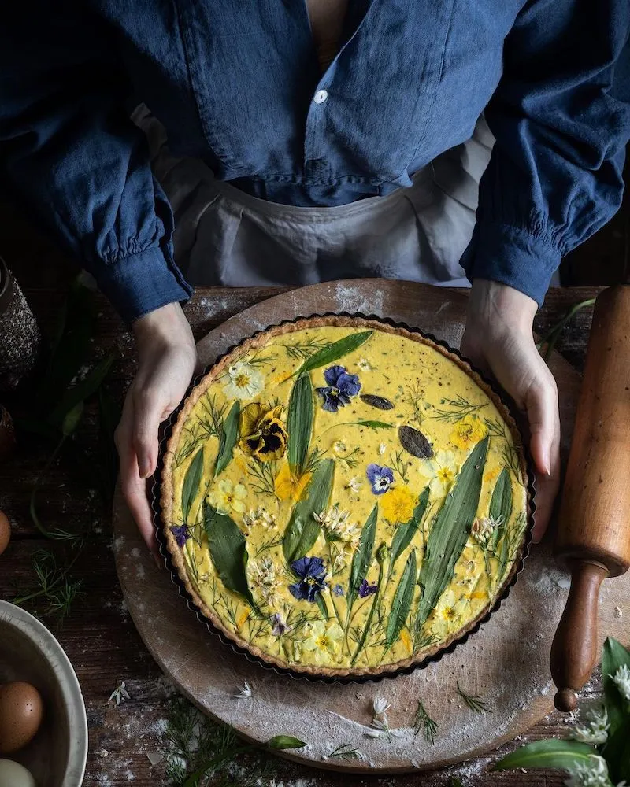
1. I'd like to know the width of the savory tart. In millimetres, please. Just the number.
259
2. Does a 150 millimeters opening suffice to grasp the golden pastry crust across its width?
no
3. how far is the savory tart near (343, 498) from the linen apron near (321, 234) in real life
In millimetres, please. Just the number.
241
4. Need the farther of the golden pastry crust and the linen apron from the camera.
linen apron
